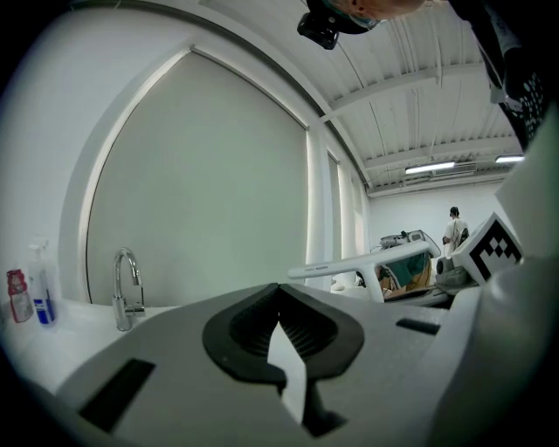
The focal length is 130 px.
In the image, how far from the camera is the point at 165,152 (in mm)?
500

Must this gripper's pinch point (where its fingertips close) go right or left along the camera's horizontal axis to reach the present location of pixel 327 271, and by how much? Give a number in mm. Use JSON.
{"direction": "right", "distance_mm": 70}

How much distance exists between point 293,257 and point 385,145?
2779 mm

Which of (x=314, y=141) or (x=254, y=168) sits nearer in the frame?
(x=254, y=168)

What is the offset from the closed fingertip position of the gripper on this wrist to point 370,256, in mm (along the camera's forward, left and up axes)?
(74, -139, -2)

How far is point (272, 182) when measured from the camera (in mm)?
1019

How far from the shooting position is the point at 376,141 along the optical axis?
1.914m

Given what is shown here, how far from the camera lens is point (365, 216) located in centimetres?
269.6

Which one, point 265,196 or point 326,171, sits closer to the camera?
point 265,196

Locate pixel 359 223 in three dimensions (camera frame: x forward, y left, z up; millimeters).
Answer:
(2499, -1664, -24)

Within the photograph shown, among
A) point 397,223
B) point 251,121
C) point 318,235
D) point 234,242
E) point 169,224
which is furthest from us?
point 397,223

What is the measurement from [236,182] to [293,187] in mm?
579

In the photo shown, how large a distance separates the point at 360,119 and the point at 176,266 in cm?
273.0

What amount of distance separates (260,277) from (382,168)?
3.312 meters

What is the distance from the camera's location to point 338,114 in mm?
1366

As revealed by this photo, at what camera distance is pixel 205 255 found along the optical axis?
2.063 ft

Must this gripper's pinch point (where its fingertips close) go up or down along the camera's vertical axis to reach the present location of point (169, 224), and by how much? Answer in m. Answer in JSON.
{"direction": "up", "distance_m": 0.040}

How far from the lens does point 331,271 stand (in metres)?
0.195

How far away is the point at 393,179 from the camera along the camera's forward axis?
267.8 cm

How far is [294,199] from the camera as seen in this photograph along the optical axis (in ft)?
3.964

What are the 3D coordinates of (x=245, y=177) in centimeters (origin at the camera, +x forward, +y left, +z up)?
(85.0, 22.5, 29.9)

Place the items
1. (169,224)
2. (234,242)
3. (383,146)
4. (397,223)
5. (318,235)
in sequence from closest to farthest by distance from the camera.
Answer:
(169,224) → (234,242) → (318,235) → (383,146) → (397,223)

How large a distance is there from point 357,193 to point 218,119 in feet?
9.221

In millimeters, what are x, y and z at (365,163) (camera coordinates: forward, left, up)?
(2439, -1875, 1271)

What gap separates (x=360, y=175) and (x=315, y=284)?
2846 mm

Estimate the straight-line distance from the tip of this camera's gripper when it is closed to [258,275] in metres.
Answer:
0.822

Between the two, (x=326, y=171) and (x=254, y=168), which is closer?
(x=254, y=168)
